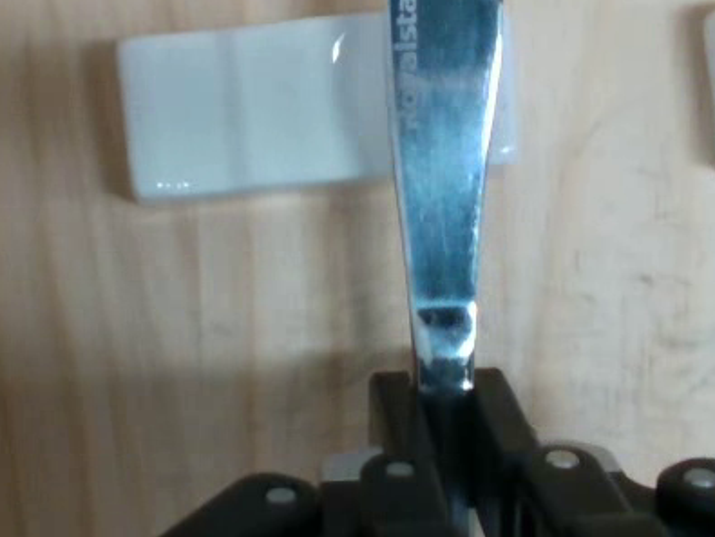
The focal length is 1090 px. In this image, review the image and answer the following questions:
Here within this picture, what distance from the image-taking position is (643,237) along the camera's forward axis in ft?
0.736

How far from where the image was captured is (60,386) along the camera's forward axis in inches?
8.49

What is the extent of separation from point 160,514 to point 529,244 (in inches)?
3.63

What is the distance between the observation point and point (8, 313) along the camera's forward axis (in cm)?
21.4

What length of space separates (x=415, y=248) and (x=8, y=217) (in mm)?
83

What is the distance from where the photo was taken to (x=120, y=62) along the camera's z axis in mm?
201

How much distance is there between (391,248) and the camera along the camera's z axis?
22.0cm

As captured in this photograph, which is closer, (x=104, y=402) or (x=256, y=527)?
(x=256, y=527)

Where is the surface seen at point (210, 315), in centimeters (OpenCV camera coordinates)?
(-2.9, 0.9, 21.8)

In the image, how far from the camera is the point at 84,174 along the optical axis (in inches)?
8.45

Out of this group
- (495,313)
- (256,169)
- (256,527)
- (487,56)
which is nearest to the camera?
(256,527)

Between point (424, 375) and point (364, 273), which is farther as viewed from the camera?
point (364, 273)

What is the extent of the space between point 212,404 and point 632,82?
0.105 meters

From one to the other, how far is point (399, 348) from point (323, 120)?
49 mm

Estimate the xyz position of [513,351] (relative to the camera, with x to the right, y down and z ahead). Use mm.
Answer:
(31, 17, 224)

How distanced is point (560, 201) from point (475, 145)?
4.5 cm

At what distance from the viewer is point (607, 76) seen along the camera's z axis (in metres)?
0.223

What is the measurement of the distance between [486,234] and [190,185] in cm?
6.1

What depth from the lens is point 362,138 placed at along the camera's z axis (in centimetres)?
20.4

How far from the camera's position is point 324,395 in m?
0.220

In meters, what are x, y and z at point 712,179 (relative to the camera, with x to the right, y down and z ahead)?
(0.070, -0.017, 0.225)

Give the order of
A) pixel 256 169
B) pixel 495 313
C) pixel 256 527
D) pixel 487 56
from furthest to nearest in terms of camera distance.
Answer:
pixel 495 313 → pixel 256 169 → pixel 487 56 → pixel 256 527
